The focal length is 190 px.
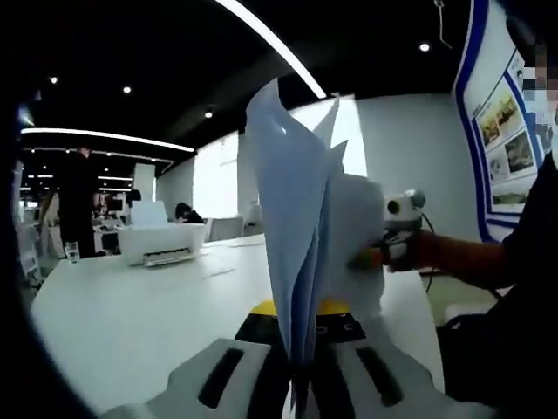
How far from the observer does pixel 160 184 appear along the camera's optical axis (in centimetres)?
561.6

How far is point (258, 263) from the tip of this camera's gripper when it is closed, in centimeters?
58.3

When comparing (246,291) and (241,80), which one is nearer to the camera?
(246,291)

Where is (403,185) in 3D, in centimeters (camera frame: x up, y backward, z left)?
(30.0, -202.0, -136.0)

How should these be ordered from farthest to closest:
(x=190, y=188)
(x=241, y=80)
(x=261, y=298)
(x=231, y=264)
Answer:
(x=190, y=188), (x=241, y=80), (x=231, y=264), (x=261, y=298)

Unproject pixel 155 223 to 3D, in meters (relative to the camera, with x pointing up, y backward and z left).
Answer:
(-0.072, -0.765, 0.737)

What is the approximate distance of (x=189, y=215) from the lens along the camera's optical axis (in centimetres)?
234.7

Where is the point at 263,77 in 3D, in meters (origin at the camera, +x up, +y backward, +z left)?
(1.961, -2.198, 0.467)

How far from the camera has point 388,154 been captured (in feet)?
6.920

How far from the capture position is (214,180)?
12.423 feet

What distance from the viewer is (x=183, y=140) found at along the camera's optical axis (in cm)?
369.8

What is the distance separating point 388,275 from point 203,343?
460 millimetres

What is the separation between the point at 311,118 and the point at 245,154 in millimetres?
1429

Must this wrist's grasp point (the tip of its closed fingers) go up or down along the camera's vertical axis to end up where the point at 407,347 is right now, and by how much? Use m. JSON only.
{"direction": "down", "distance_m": 0.131}

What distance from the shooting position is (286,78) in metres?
2.258

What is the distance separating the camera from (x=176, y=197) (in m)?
4.782

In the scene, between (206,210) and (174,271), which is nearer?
(174,271)

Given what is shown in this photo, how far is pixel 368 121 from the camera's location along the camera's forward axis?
7.293 ft

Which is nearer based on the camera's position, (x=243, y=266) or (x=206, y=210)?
(x=243, y=266)

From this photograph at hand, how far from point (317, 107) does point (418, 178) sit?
1.852m

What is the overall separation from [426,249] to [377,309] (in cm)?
14.0

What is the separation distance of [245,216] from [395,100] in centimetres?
314.0

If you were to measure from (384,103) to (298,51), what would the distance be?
1384mm

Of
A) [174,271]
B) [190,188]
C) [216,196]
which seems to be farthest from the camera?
[190,188]

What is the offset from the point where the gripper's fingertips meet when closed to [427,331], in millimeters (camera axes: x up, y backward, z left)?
(-129, -47, -198)

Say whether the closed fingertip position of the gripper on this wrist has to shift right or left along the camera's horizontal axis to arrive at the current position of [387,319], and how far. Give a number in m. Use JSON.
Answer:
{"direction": "right", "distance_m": 0.155}

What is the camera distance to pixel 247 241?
120.2cm
